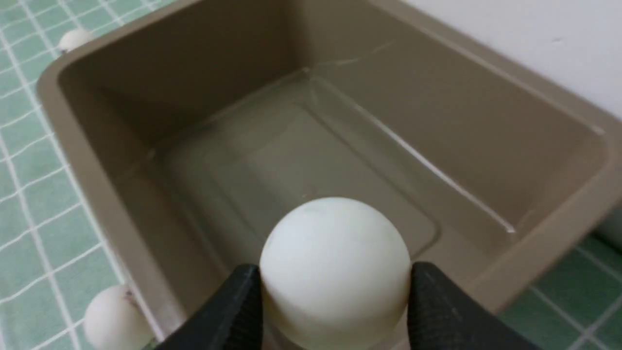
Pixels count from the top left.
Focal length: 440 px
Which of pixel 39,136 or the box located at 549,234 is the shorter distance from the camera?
the box located at 549,234
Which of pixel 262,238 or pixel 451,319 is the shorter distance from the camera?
pixel 451,319
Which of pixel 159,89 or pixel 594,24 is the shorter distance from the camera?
pixel 594,24
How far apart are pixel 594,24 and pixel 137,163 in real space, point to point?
around 12 in
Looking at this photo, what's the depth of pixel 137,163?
around 13 in
